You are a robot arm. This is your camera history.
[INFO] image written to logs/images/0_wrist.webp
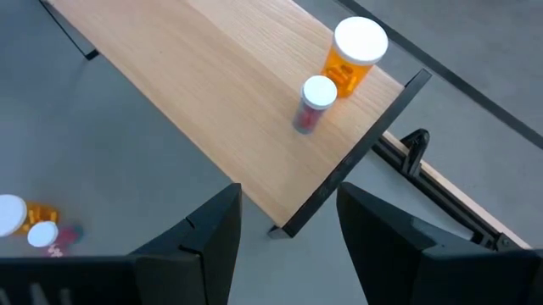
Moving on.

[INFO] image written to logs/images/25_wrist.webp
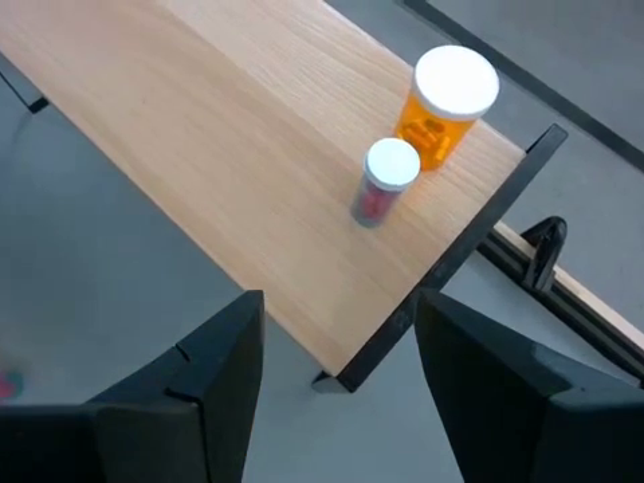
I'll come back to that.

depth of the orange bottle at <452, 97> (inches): 8.9
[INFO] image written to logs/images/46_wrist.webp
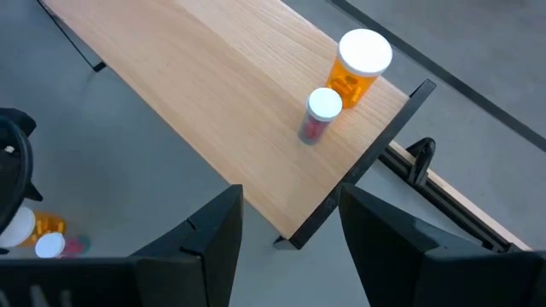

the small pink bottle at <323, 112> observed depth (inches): 8.3
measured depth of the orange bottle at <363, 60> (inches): 8.8
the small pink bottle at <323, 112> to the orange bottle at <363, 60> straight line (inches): 2.2
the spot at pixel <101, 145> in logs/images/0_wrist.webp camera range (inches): 15.6
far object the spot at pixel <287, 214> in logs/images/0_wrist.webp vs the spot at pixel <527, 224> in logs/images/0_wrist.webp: spot at pixel <527, 224> in logs/images/0_wrist.webp
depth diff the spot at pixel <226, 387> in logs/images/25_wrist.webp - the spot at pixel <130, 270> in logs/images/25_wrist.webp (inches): -12.8
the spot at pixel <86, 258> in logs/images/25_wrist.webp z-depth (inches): 15.5
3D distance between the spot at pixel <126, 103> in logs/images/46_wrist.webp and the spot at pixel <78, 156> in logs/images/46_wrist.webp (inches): 4.1
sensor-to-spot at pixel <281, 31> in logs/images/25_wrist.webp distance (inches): 12.3
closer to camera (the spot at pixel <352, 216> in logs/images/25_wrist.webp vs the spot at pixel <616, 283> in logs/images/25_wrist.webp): spot at pixel <352, 216> in logs/images/25_wrist.webp
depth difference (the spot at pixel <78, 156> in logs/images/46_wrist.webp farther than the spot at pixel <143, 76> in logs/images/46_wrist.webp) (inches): 4.6
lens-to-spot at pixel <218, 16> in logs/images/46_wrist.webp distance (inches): 12.3
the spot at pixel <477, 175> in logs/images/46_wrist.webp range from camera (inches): 52.1
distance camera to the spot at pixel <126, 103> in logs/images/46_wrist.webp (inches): 17.0
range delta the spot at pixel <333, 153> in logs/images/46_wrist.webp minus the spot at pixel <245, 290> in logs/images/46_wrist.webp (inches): -3.5
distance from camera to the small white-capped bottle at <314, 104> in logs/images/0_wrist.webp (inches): 8.1
